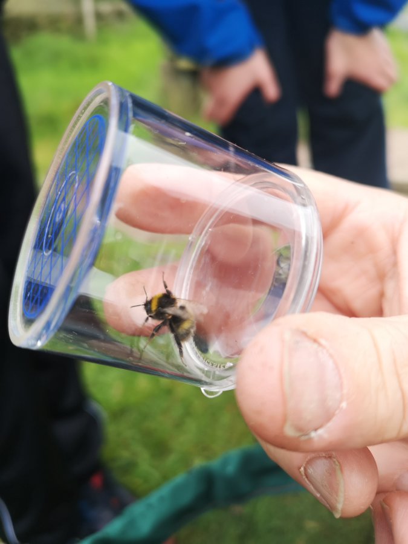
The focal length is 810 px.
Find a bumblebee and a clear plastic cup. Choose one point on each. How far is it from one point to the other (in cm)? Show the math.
Bumblebee: pixel (170, 316), depth: about 16.6 cm
Clear plastic cup: pixel (161, 246), depth: about 15.9 cm
Gap across the image: about 1.4 cm
Depth gap = 16.6 - 15.9 = 0.7 cm
Straight-line distance = sqrt(gap across the image^2 + depth gap^2) = sqrt(1.4^2 + 0.7^2) = 1.6 cm
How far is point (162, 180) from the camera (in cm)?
15.4
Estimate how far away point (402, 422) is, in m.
0.146
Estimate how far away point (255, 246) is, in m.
0.167
